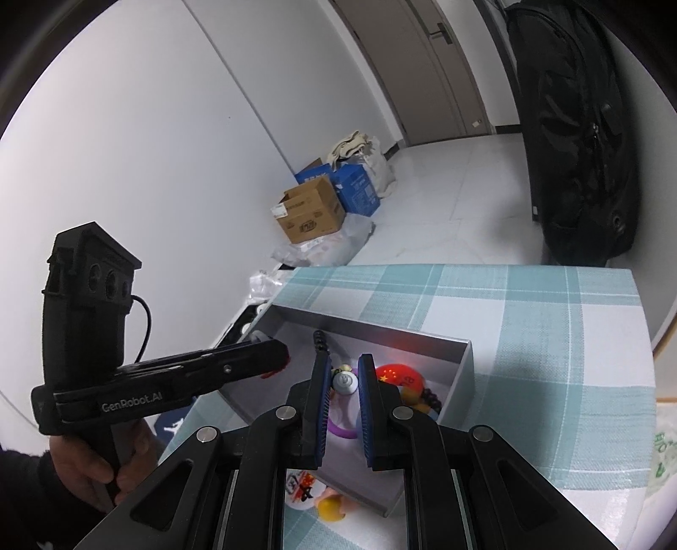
**Question:** Find the depth of the spot at (480,106). I need it in cm.
**Answer:** Close to 153.9 centimetres.

**Question:** Give me the depth of the spot at (441,188). I need it in cm.
**Answer:** Depth: 131.2 centimetres.

**Question:** Distance of the spot at (267,423) from the lens in cm?
**Answer:** It's 7.1 centimetres away.

**Question:** how about the spot at (228,399), is it farther than 10 centimetres from the camera
**Answer:** yes

**Question:** Of the two, the spot at (538,376) and the spot at (481,107), which is closest to the camera?
**Answer:** The spot at (538,376) is closer to the camera.

